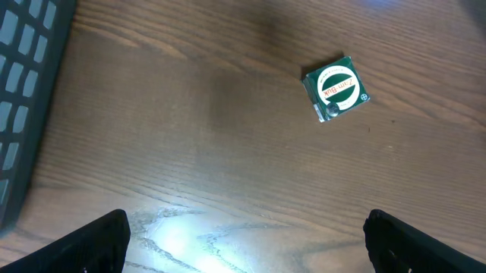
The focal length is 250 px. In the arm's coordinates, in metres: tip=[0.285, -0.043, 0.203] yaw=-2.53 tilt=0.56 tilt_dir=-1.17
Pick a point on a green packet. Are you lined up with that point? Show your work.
Green packet: pixel (335, 88)
Where the gripper would land: (221, 179)
Error right in the image ≈ 0.138 m
Error up in the image ≈ 0.115 m
Image right, in the arm's axes = (cos(yaw), sin(yaw)) = (cos(-2.53), sin(-2.53)) = (-0.819, -0.574)
Image up, in the arm's axes = (-sin(yaw), cos(yaw)) = (0.574, -0.819)
Move = error right · image right + error up · image up = 0.138 · (-0.819, -0.574) + 0.115 · (0.574, -0.819) = (-0.047, -0.173) m
Target = tip + move = (0.285, -0.043) + (-0.047, -0.173) = (0.238, -0.216) m
Distance to move = √((-0.047)² + (-0.173)²) = 0.179 m
Lined up (within 0.02 m)? 0.179 ≥ 0.02, so no
